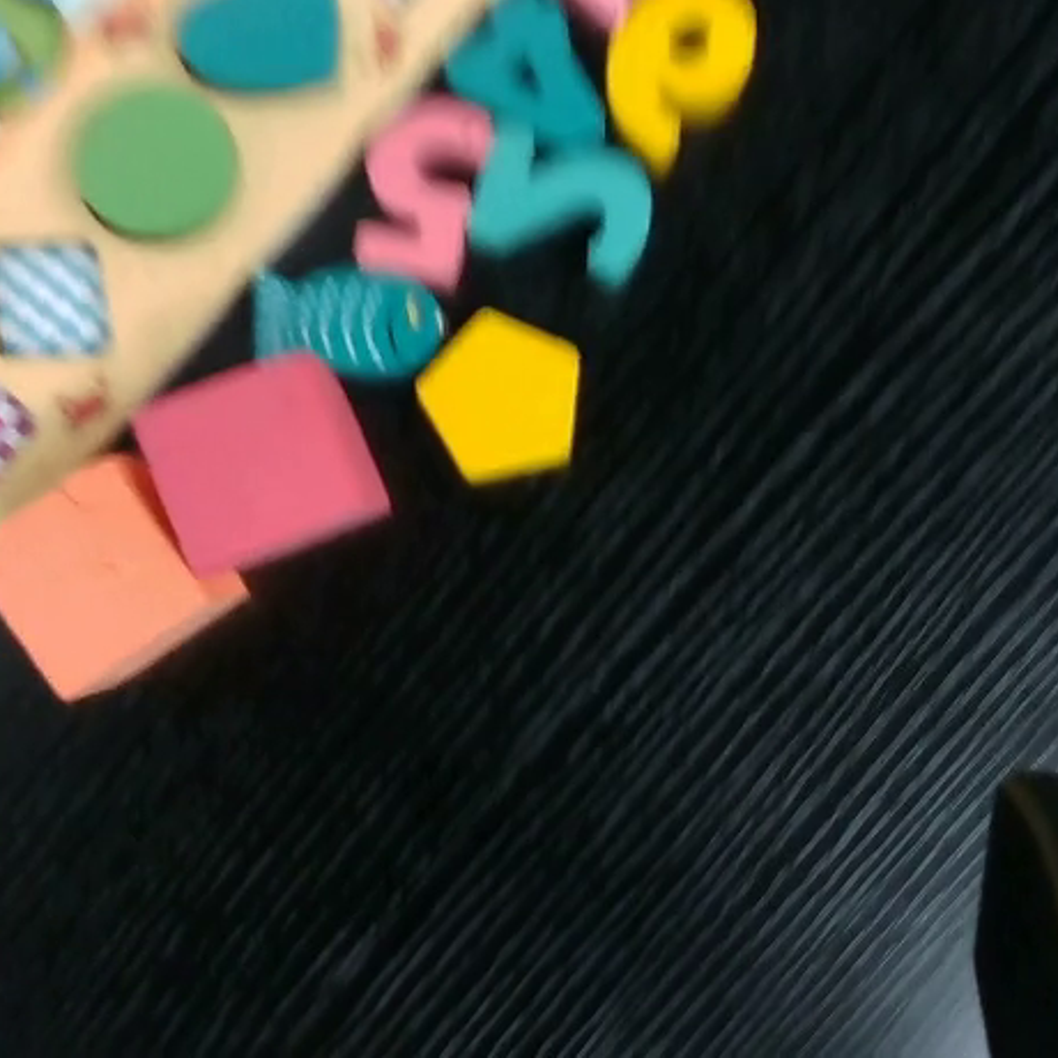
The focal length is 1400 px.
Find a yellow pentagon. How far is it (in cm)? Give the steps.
Location: (504, 394)
Endpoints: (497, 311), (497, 481)
Size in the image = 481 - 311 = 170 px
True size ~ 3.7 cm
Distance from the camera = focal length * true size / size in the image = 1400 * 3.7 / 170 = 30.5 cm
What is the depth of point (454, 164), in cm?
30.7
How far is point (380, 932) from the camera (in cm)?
30.0
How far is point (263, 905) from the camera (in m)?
0.30
